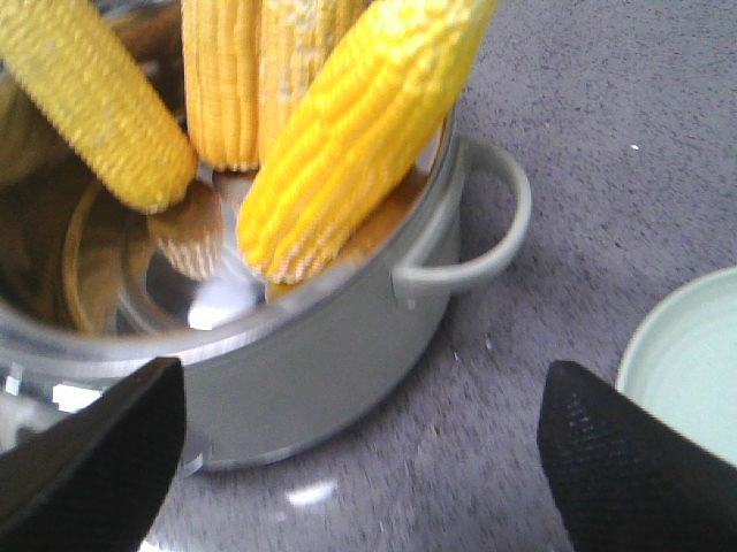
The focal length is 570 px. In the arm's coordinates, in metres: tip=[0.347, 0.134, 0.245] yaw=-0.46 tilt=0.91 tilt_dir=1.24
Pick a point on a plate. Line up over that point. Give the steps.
Plate: pixel (679, 361)
Where the gripper would land: (418, 511)
Error right in the image ≈ 0.135 m
Error up in the image ≈ 0.069 m
Image right, in the arm's axes = (cos(yaw), sin(yaw)) = (cos(-0.46), sin(-0.46)) = (0.896, -0.444)
Image up, in the arm's axes = (-sin(yaw), cos(yaw)) = (0.444, 0.896)
Move = error right × image right + error up × image up = 0.135 × (0.896, -0.444) + 0.069 × (0.444, 0.896) = (0.152, 0.002) m
Goal = tip + move = (0.347, 0.134) + (0.152, 0.002) = (0.499, 0.136) m
Length of the move = √(0.152² + 0.002²) = 0.152 m
Already lined up (within 0.02 m)? 0.152 ≥ 0.02, so no
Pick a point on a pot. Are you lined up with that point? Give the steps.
Pot: pixel (285, 362)
Where the gripper would land: (418, 511)
Error right in the image ≈ -0.041 m
Error up in the image ≈ 0.037 m
Image right, in the arm's axes = (cos(yaw), sin(yaw)) = (cos(-0.46), sin(-0.46)) = (0.896, -0.444)
Image up, in the arm's axes = (-sin(yaw), cos(yaw)) = (0.444, 0.896)
Move = error right × image right + error up × image up = -0.041 × (0.896, -0.444) + 0.037 × (0.444, 0.896) = (-0.020, 0.051) m
Goal = tip + move = (0.347, 0.134) + (-0.020, 0.051) = (0.327, 0.185) m
Length of the move = √((-0.020)² + 0.051²) = 0.055 m
Lined up (within 0.02 m)? 0.055 ≥ 0.02, so no
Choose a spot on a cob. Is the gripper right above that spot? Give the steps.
Cob: pixel (389, 81)
Where the gripper would land: (418, 511)
Error right in the image ≈ 0.006 m (as if seen from straight overhead; perspective puts the point's pixel left of the landing spot)
Error up in the image ≈ 0.097 m
Image right, in the arm's axes = (cos(yaw), sin(yaw)) = (cos(-0.46), sin(-0.46)) = (0.896, -0.444)
Image up, in the arm's axes = (-sin(yaw), cos(yaw)) = (0.444, 0.896)
Move = error right × image right + error up × image up = 0.006 × (0.896, -0.444) + 0.097 × (0.444, 0.896) = (0.048, 0.084) m
Goal = tip + move = (0.347, 0.134) + (0.048, 0.084) = (0.395, 0.218) m
Length of the move = √(0.048² + 0.084²) = 0.097 m
Lined up (within 0.02 m)? 0.097 ≥ 0.02, so no
